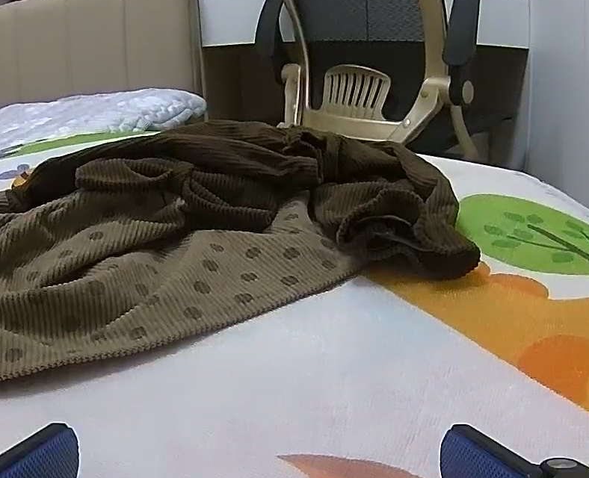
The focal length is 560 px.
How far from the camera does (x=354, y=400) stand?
221mm

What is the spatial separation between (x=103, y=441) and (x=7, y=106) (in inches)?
62.73

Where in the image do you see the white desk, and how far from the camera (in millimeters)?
(236, 16), 1453 millimeters

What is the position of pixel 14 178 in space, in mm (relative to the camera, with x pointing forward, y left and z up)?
(547, 299, 71)

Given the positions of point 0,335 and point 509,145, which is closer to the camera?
point 0,335

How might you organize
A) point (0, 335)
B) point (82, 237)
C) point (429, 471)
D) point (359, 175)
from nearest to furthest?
point (429, 471), point (0, 335), point (82, 237), point (359, 175)

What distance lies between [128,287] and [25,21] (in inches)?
58.82

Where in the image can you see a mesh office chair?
[371, 24]

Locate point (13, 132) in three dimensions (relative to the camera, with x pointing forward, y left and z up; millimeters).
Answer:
(1016, 561, 229)

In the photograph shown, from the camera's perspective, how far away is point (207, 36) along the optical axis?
58.36 inches

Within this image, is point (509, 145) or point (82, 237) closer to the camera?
point (82, 237)

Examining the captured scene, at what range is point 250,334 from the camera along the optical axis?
0.893ft

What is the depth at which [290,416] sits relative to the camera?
214 mm

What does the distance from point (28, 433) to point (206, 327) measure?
4.01 inches

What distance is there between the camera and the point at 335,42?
4.609 feet

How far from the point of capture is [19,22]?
56.32 inches

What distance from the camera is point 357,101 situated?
1.277 metres

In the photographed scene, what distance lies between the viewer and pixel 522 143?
1556 millimetres

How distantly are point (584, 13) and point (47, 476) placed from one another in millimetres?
1265
